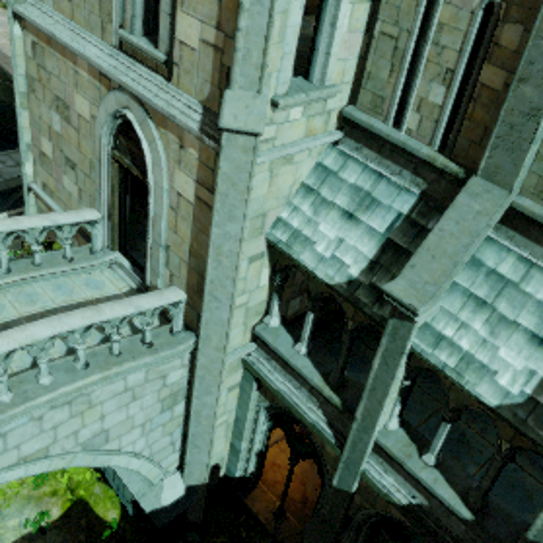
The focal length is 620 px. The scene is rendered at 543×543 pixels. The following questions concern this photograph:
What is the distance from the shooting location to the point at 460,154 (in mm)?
9810

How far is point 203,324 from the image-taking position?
38.5 ft

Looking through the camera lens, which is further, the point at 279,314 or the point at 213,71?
the point at 279,314

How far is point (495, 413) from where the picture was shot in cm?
921

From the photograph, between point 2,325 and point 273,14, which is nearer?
point 273,14

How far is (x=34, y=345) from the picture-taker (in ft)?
32.3

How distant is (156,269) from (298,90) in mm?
4765

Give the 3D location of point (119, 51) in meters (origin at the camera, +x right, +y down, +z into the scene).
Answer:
(-2.84, -4.15, 11.47)

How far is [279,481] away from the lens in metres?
16.9

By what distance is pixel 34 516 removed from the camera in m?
15.6

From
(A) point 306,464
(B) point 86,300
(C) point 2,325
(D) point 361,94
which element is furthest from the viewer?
(A) point 306,464

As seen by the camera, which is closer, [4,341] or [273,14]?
[273,14]

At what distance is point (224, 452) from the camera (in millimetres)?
15676

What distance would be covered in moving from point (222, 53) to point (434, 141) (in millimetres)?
3668

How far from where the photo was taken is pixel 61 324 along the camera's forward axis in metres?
9.98

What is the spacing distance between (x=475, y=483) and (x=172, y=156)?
304 inches

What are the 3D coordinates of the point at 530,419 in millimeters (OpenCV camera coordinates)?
(3629, 2046, 8853)

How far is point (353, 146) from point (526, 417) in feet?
17.6

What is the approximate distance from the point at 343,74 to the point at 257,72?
226cm

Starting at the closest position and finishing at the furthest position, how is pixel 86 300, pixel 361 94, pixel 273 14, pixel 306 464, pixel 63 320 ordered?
pixel 273 14 < pixel 63 320 < pixel 361 94 < pixel 86 300 < pixel 306 464

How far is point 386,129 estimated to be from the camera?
1051 cm

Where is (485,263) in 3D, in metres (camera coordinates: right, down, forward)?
(3.32, -0.14, 9.65)

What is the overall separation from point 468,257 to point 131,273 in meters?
7.50
